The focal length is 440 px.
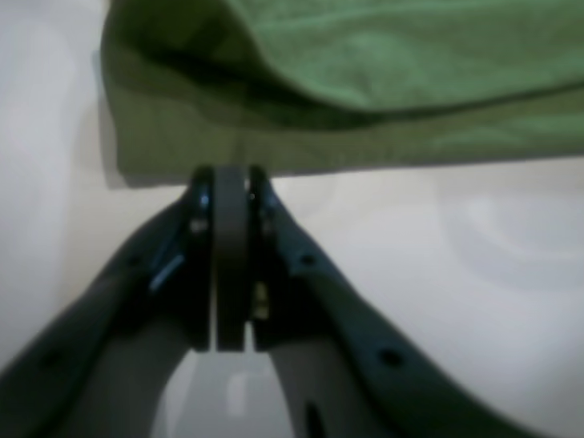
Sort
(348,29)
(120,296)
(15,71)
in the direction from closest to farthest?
(120,296)
(15,71)
(348,29)

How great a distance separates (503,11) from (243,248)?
0.636 feet

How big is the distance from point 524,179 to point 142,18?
175mm

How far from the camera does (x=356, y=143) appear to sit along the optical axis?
186mm

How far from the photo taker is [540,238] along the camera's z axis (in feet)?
0.687

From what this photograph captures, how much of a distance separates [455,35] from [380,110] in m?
0.056

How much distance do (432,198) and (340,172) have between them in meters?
0.042

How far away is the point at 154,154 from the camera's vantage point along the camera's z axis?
0.156m

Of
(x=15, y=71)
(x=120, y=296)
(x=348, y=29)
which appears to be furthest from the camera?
(x=348, y=29)

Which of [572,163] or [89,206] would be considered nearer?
[89,206]

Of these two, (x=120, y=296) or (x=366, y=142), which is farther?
(x=366, y=142)

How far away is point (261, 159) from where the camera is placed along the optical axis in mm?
171

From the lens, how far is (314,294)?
0.077 metres

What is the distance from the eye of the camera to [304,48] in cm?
18.5

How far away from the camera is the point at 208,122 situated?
0.534 ft

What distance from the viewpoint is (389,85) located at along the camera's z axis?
193 millimetres

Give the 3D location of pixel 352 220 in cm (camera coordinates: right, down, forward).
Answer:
(2.3, 0.1, 18.2)

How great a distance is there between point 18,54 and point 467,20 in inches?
7.64

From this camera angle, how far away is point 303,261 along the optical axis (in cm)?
8.8

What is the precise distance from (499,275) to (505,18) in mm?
119

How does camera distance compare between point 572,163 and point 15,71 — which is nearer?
point 15,71

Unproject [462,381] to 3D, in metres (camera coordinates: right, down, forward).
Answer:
(0.069, 0.068, 0.194)

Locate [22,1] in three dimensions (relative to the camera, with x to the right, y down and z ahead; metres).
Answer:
(-0.103, -0.084, 0.152)
